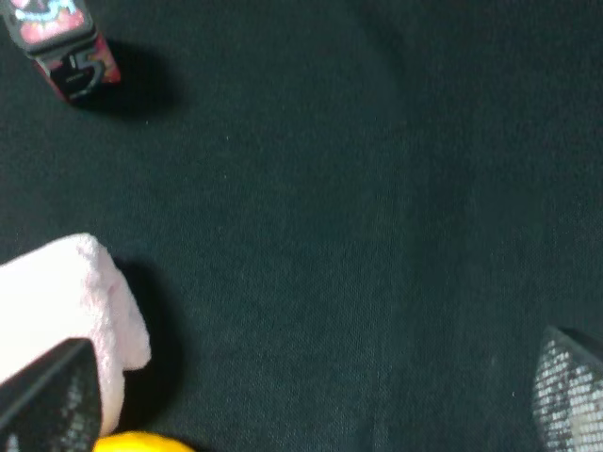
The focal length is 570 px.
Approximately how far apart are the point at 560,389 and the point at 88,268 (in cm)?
26.2

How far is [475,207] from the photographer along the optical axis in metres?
0.406

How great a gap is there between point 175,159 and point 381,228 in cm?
14.8

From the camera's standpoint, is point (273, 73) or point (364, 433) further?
point (273, 73)

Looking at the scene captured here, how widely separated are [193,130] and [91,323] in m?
0.155

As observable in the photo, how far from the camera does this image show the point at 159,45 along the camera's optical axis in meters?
0.403

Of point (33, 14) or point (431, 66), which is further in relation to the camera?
point (431, 66)

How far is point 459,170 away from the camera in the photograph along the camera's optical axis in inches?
16.12

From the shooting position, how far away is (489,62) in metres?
0.427

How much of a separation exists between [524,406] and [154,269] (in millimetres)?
260

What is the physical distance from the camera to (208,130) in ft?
1.300

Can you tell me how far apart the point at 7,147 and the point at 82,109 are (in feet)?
0.176

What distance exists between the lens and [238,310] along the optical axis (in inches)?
14.85

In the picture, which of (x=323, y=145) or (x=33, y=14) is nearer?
(x=33, y=14)

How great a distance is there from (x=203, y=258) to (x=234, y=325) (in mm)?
48

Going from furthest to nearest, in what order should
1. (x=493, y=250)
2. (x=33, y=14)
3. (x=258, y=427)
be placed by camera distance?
(x=493, y=250)
(x=258, y=427)
(x=33, y=14)

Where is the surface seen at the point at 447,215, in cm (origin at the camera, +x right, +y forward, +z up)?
(10.1, 40.3, 0.8)

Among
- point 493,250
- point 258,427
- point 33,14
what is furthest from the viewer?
point 493,250

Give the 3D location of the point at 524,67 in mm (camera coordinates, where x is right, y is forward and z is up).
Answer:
(163, 429, 118)

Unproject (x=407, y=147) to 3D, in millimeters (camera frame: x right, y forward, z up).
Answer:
(74, 409, 57)

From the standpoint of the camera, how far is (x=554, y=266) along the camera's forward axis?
0.404 meters

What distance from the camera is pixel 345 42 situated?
0.418 metres

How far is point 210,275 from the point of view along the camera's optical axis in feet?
1.244
